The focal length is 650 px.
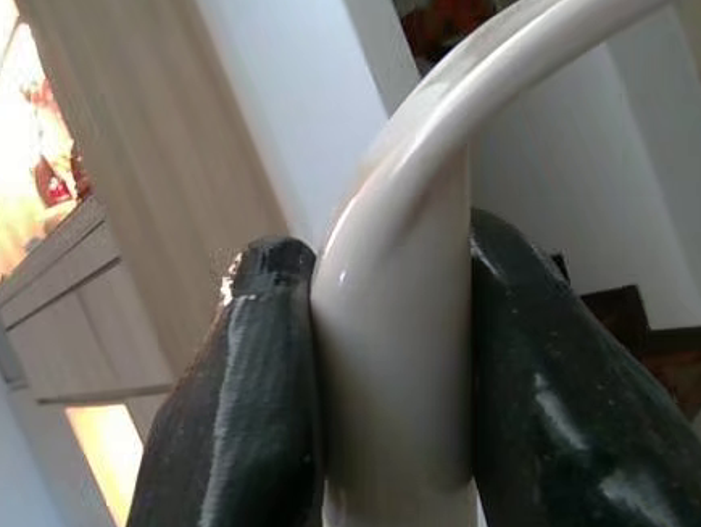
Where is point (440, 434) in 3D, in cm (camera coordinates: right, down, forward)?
(1.0, 2.0, 7.6)

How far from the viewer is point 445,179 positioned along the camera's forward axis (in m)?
0.07

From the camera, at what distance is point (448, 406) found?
7.5 centimetres

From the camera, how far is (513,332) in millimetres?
65

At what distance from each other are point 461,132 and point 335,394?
3.3cm

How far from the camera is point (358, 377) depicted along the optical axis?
0.07m

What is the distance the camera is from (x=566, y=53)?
67 mm

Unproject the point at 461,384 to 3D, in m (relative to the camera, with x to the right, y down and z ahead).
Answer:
(0.013, 0.014, 0.075)

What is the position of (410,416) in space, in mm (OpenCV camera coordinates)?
(7, 17, 75)

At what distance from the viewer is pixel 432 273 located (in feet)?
0.23

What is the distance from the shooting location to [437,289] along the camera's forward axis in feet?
0.24

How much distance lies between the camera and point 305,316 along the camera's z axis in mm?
72

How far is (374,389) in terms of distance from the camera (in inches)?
2.92
